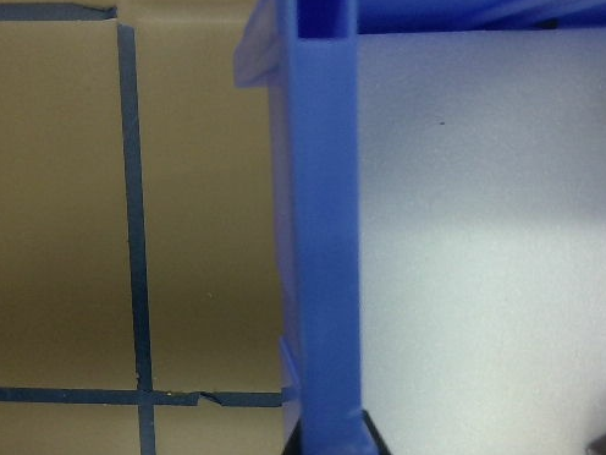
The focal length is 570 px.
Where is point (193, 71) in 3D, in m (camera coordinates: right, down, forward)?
(-0.064, -0.092, 0.334)

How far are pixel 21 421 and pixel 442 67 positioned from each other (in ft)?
1.114

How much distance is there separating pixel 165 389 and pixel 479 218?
224 mm

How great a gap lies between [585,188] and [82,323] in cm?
30.1

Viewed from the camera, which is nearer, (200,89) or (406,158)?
(406,158)

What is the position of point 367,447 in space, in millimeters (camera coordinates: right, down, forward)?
(13, 45, 116)

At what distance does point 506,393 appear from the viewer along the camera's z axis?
29.5 centimetres

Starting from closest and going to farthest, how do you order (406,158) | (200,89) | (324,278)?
1. (324,278)
2. (406,158)
3. (200,89)

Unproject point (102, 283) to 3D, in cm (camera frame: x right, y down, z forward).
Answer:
(-12.7, 3.5, 35.3)

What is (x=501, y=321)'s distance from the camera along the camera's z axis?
11.32 inches

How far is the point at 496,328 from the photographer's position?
28.8 cm

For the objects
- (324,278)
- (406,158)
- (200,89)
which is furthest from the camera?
(200,89)

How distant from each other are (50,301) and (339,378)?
11.63 inches

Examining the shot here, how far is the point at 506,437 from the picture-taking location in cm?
30.0

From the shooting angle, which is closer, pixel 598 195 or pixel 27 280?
pixel 598 195

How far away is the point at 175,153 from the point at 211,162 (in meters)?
0.023

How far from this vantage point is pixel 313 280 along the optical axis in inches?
4.27

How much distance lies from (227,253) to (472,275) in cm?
14.7

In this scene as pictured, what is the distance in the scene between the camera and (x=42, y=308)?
0.357 m

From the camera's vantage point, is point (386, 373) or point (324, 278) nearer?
point (324, 278)

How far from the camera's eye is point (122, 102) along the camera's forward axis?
33.7 centimetres

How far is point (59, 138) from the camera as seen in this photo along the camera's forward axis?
0.341 meters

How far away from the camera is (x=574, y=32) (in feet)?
0.872
